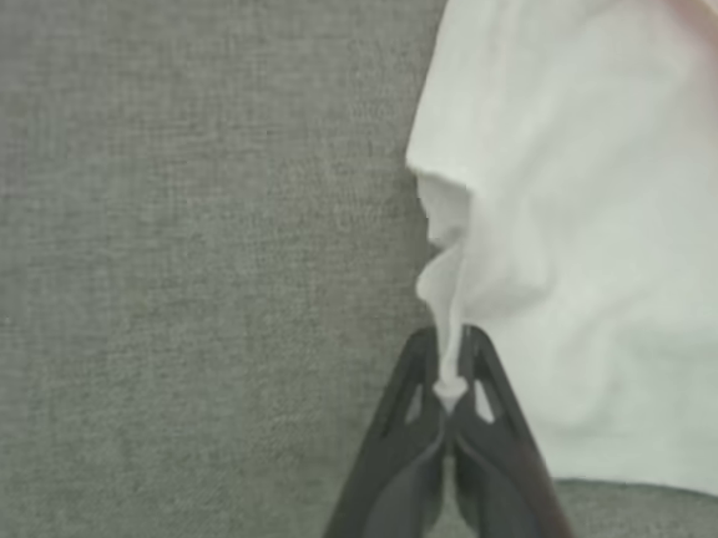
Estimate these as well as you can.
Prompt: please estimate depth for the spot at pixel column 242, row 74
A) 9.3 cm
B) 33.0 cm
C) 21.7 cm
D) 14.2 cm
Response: D) 14.2 cm

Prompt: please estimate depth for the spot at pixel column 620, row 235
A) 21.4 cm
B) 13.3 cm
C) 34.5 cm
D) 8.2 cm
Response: B) 13.3 cm

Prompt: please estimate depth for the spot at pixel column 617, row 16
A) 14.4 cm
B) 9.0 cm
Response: A) 14.4 cm

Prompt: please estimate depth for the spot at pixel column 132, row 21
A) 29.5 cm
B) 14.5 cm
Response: B) 14.5 cm

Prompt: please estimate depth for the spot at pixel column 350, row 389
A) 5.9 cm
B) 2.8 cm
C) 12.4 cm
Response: C) 12.4 cm

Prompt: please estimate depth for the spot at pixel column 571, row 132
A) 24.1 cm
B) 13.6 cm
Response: B) 13.6 cm

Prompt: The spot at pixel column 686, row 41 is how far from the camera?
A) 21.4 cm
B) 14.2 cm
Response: B) 14.2 cm

